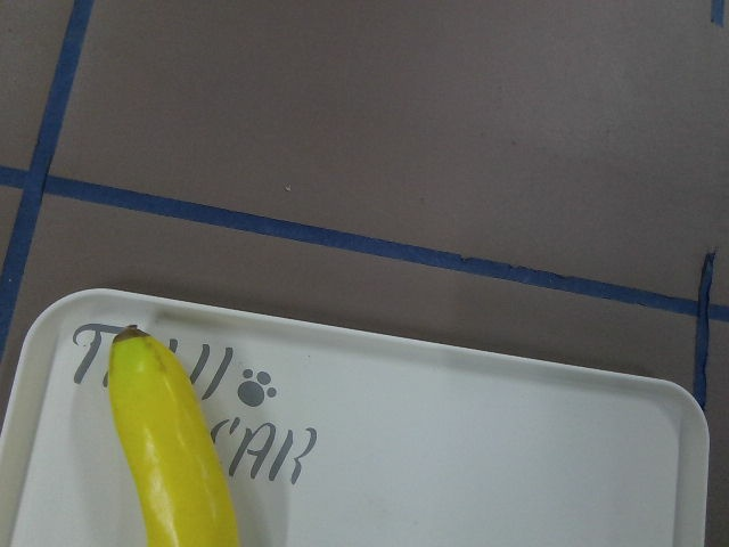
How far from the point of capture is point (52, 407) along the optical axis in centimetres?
26.1

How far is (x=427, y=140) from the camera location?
1.053 feet

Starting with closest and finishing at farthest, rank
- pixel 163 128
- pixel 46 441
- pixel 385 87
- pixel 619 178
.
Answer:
pixel 46 441 < pixel 163 128 < pixel 385 87 < pixel 619 178

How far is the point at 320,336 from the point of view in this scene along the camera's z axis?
0.288 m

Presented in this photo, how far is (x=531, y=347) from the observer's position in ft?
1.038

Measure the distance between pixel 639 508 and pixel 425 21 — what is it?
0.323 m

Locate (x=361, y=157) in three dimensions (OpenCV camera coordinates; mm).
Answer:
(-2, -70, 312)

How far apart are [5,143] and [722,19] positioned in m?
0.471

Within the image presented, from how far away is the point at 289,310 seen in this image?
292 mm

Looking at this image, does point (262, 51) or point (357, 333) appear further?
point (262, 51)

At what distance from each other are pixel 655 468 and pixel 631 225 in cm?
15.1

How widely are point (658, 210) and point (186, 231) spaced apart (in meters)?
0.295

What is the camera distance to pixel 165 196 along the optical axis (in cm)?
28.8

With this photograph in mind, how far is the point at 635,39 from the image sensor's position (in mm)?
360

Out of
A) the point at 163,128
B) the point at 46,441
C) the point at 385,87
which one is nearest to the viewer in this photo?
the point at 46,441

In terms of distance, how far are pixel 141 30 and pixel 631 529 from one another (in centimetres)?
40.3

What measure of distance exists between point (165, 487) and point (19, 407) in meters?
0.086

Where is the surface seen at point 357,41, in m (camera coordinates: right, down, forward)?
(-0.005, -0.142, 0.321)

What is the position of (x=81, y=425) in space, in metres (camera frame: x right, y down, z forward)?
(-0.141, 0.074, 0.262)

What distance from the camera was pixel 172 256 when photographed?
28.4 centimetres

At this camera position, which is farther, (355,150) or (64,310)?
(355,150)

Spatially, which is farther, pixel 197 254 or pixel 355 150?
pixel 355 150

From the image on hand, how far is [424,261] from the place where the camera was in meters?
0.311
